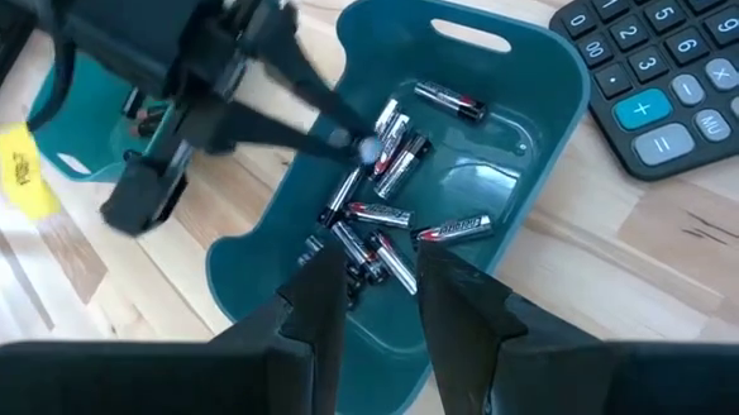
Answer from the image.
Input: Going 67mm along the direction the fingers point: short of the calculator located at 657,55 still? Format: JSON
Output: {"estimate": true}
Input: In the gripper frame, where vertically is the calculator located at 657,55 compared with the gripper's line of pointing (millimeters)? Format: JSON Positive means up.
Output: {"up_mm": 49}
Input: how far is the hand from the batteries located at 378,218 at the finger tips
Measure in millimeters. Format: JSON
Output: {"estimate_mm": 163}
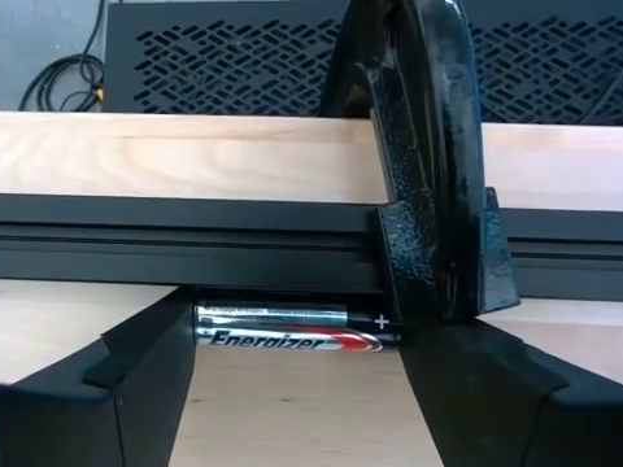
Input: In the gripper frame, where vertically is the black rail located at 104,240 compared with the gripper's line of pointing (millimeters)? Format: JSON Positive means up.
Output: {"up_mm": 27}
Input: how far is the hand from the battery located at 291,328 at the finger tips
Measure in millimeters. Format: JSON
Output: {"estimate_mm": 25}
